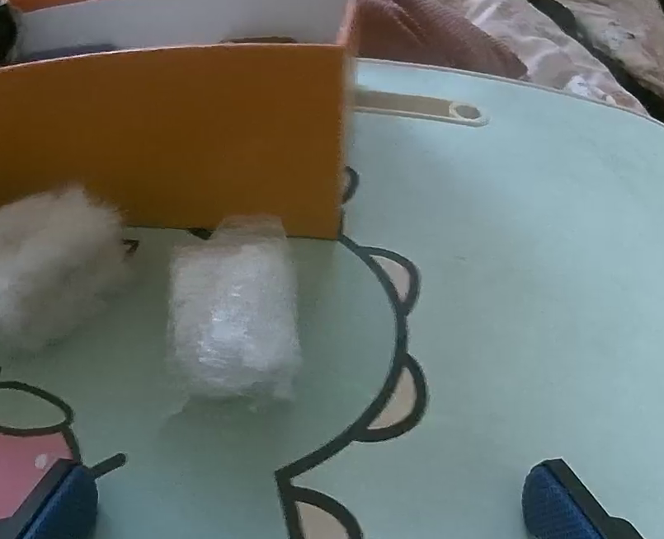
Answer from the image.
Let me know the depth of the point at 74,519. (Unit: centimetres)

9 centimetres

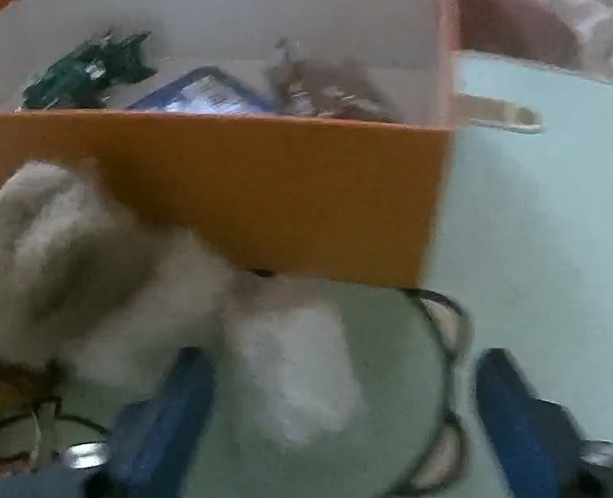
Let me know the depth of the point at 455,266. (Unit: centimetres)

16 centimetres

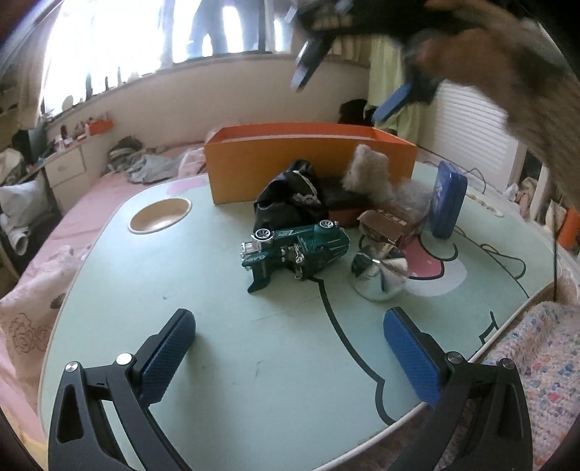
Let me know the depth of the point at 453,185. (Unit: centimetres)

14 centimetres

